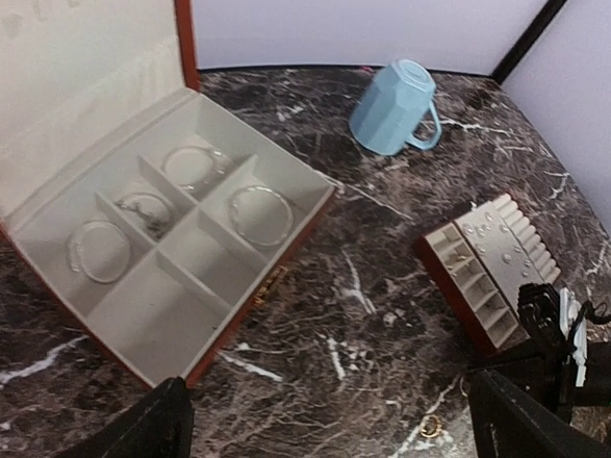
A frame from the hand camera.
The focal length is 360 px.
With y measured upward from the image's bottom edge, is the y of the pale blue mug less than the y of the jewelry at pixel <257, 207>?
no

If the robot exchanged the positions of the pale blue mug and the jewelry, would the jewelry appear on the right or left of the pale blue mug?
right

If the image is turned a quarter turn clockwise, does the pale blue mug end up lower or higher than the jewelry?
lower

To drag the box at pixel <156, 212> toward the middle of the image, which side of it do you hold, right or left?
right

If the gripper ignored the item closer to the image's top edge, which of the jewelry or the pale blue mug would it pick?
the jewelry

